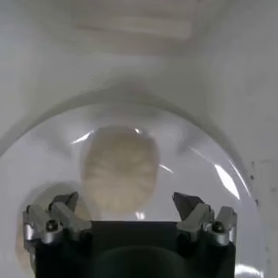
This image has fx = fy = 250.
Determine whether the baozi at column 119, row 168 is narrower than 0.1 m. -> Yes.
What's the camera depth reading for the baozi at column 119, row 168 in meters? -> 0.269 m.
